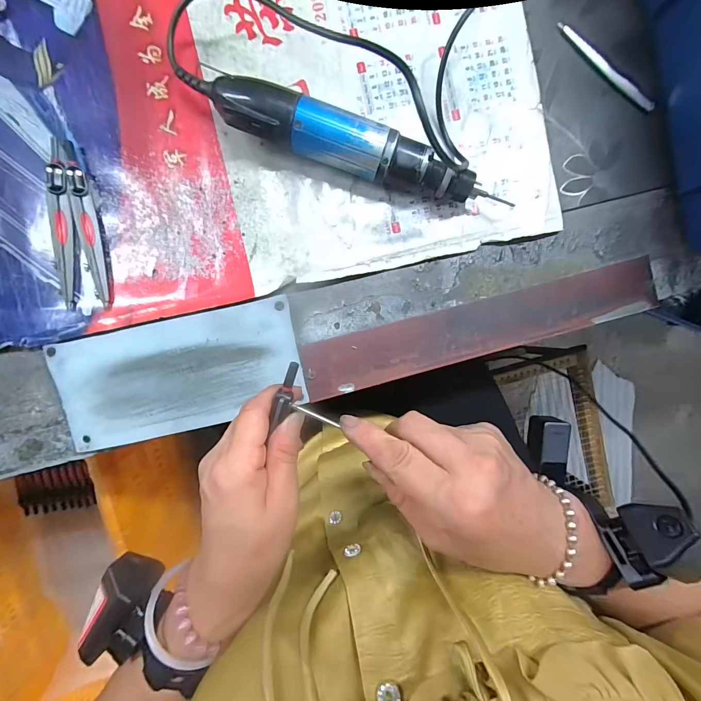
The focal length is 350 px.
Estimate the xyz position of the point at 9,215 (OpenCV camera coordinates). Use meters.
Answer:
(-0.278, -0.110, 0.285)

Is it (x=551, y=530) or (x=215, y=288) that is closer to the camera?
(x=551, y=530)

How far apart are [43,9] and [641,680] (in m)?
0.590

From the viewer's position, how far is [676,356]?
3.294 ft

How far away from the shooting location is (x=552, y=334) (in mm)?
310

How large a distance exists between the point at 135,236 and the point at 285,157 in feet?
0.463

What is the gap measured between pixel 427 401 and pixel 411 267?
0.174 metres

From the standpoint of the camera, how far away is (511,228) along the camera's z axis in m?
0.303

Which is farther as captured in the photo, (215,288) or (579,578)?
(215,288)

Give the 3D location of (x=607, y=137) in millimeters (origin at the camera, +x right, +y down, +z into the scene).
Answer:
(230, -190, 311)

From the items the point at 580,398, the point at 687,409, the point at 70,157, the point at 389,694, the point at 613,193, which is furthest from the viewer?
the point at 687,409

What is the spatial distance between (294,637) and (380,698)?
0.175 ft

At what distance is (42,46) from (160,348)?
0.851 ft

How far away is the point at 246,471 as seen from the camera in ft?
0.664

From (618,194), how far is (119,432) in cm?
48.1

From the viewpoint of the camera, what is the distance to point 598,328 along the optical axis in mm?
988

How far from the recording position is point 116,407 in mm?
286

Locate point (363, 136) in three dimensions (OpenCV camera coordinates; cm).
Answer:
(0.9, -15.9, 25.9)

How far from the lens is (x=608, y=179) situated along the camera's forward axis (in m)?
0.311

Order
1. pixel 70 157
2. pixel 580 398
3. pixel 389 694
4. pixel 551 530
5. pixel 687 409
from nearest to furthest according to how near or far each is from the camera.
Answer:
1. pixel 389 694
2. pixel 551 530
3. pixel 70 157
4. pixel 580 398
5. pixel 687 409

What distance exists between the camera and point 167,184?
288 mm

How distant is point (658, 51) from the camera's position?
299 mm
